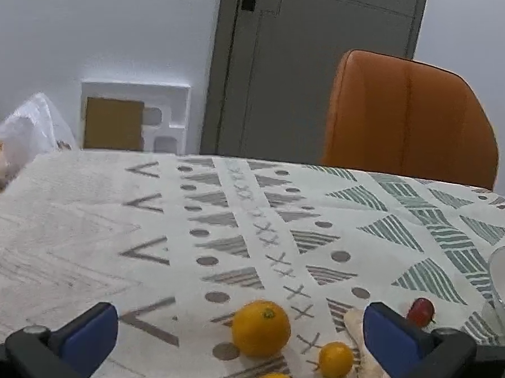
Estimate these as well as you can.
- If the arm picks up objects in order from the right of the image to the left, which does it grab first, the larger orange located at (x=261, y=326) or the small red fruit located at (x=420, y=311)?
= the small red fruit
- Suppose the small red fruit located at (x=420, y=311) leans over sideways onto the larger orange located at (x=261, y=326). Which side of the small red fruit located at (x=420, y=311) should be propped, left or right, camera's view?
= left
